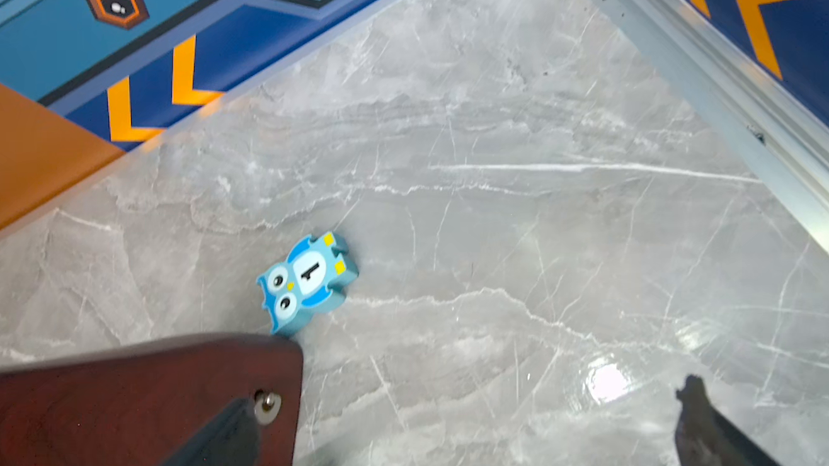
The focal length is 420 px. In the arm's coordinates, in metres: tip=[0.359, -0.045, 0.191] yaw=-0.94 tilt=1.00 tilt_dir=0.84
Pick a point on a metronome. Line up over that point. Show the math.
Metronome: pixel (71, 418)
Going straight down, the gripper lands at: (559, 427)
Error right in the picture ≈ -0.180 m
Error up in the picture ≈ -0.001 m
Picture right, in the arm's axes = (cos(yaw), sin(yaw)) = (cos(-0.94), sin(-0.94)) = (0.590, -0.808)
Picture up, in the arm's axes = (-sin(yaw), cos(yaw)) = (0.808, 0.590)
Move = error right × picture right + error up × picture up = -0.180 × (0.590, -0.808) + (-0.001) × (0.808, 0.590) = (-0.107, 0.145) m
Target = tip + move = (0.359, -0.045) + (-0.107, 0.145) = (0.252, 0.100) m
Distance to move = √((-0.107)² + 0.145²) = 0.180 m
Lined up before the move (within 0.02 m)? 0.180 ≥ 0.02, so no
